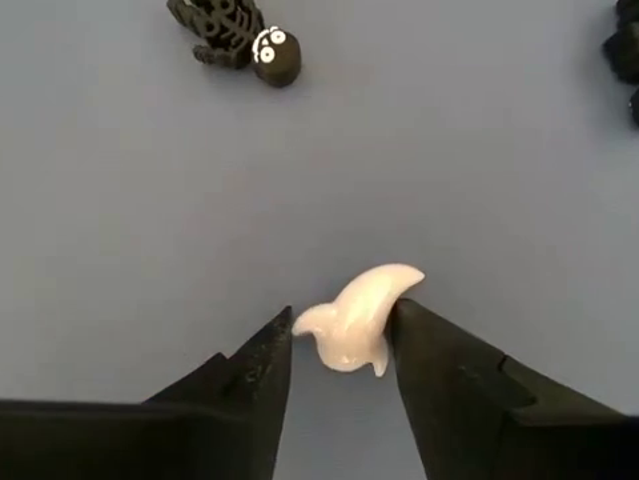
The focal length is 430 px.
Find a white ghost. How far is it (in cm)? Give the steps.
Location: (345, 322)
Endpoints: (331, 366), (372, 268)
Span in pixels = sqrt((372 - 331)^2 + (366 - 268)^2) = 106 px
Actual span ≈ 2.5 cm
Depth = focal length * actual span / span in pixels = 430 * 2.5 / 106 = 10.1 cm
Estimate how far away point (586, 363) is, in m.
0.108
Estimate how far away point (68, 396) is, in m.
0.109
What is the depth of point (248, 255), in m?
0.110
